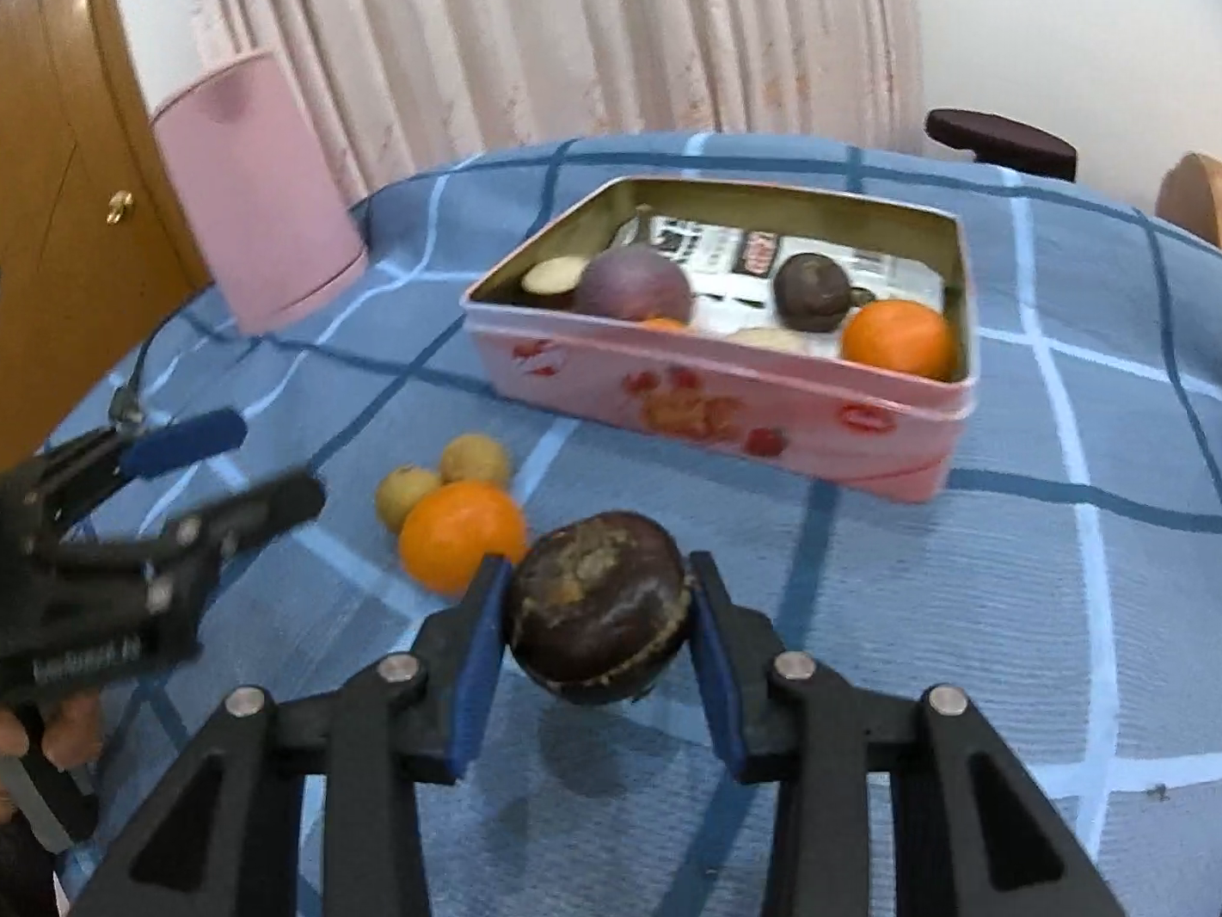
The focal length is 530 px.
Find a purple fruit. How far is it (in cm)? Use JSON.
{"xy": [629, 282], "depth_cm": 20.5}
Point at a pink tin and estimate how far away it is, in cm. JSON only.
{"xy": [882, 433], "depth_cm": 14.4}
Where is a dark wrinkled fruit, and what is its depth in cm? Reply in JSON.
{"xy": [596, 608], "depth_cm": 9.6}
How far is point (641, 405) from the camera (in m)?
0.195
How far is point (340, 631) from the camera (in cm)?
16.0
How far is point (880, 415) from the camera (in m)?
0.140
